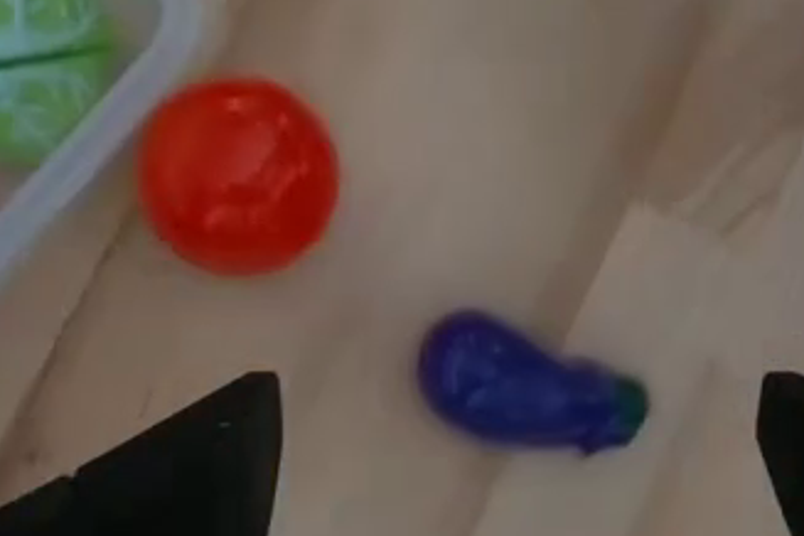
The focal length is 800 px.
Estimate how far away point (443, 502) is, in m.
0.25
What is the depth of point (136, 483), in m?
0.07
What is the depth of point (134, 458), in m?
0.08
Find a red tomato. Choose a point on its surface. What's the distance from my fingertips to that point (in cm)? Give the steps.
Where the fingertips would meet: at (526, 417), depth ≈ 11.0 cm
Red tomato: at (239, 175), depth ≈ 20.3 cm
Forward = object depth − fingertip depth = 20.3 − 11.0 = 9.3 cm
Right of the fingertips ≈ -6.4 cm
Down from the fingertips ≈ -4.5 cm
Distance = √(forward² + right² + down²) = √(9.3² + (-6.4)² + (-4.5)²) = 12.2 cm
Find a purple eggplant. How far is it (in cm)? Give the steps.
Pixel: (527, 387)
Opposite edges: (421, 349), (631, 441)
Size in the image = √((631 − 421)² + (441 − 349)²) = 229 px
Real size ≈ 7.0 cm
Distance = focal length × real size / size in the image = 800 × 7.0 / 229 = 24.5 cm
